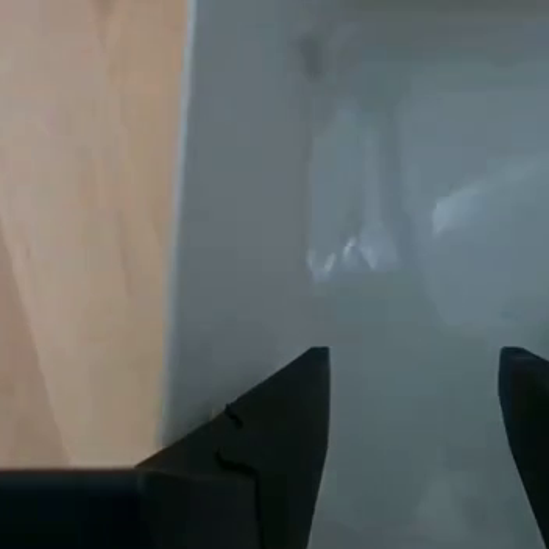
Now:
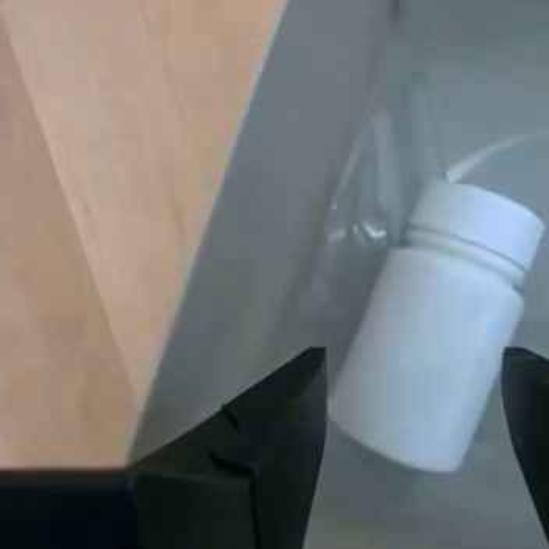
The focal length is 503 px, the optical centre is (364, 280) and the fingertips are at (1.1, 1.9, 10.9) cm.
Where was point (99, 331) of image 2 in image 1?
[33, 392]
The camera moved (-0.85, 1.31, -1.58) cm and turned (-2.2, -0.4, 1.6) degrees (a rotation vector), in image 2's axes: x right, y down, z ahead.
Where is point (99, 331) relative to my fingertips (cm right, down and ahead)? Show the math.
Match in image 1: (33, 392)
Lens distortion: small
Without the rotation = (33, 392) rotated by (2.2, 0.4, -1.6) degrees = (44, 380)
Parallax in x = 44 − 99 = -55 px
Pixels from centre = 44 − 364 = -320 px
Depth = (focal length × move right − pixels from centre × move ahead) ÷ parallax = (503 × (-0.85) − (-320) × (-1.58)) ÷ (-55) = (-427.55 − 505.6) ÷ (-55) = -933.15 ÷ (-55) = 17.0 cm
Right of the camera = (x − centre x) × depth ÷ focal length = (99 − 364) × 17.0 ÷ 503 = -9.0 cm
Down from the camera = (y − centre y) × depth ÷ focal length = (331 − 280) × 17.0 ÷ 503 = 1.7 cm
Offset = (right, down, depth) − fingertips = (-9.0, 1.7, 17.0) − (1.1, 1.9, 10.9) = (-10.1, -0.2, 6.1) cm
Would the fingertips close on that exact spot? no
